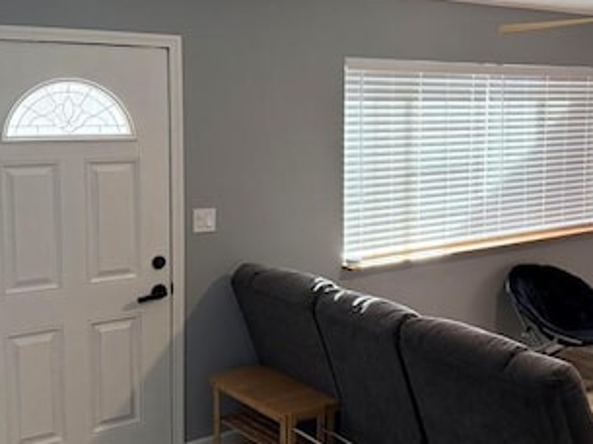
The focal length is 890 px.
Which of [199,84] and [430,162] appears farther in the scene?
[430,162]

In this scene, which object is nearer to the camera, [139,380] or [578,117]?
[139,380]

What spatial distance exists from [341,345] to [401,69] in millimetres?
1922

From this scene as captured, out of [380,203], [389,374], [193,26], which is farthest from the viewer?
[380,203]

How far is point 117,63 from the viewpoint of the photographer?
13.3 ft

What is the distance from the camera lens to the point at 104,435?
425 centimetres

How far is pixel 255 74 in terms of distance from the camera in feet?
14.5

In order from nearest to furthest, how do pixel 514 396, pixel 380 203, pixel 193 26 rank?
1. pixel 514 396
2. pixel 193 26
3. pixel 380 203

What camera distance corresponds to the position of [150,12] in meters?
4.11

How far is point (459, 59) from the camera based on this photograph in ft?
17.1

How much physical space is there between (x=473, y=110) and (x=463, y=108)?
89 mm

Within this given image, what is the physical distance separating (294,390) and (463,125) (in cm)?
214

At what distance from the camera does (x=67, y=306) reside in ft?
13.4

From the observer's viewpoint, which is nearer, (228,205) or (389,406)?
(389,406)

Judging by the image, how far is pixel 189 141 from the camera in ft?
14.0

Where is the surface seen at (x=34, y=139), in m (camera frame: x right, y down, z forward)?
(-1.09, -0.35, 3.91)

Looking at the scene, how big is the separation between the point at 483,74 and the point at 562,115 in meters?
0.88

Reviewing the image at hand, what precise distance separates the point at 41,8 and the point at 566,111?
3560mm

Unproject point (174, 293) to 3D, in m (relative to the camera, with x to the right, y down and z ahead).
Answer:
(-0.57, 0.33, 4.34)

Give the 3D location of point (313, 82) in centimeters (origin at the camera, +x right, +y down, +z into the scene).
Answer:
(9, -72, 462)

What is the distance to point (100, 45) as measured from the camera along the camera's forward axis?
4.00 meters

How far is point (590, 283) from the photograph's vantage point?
20.3 ft

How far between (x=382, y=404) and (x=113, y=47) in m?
1.94
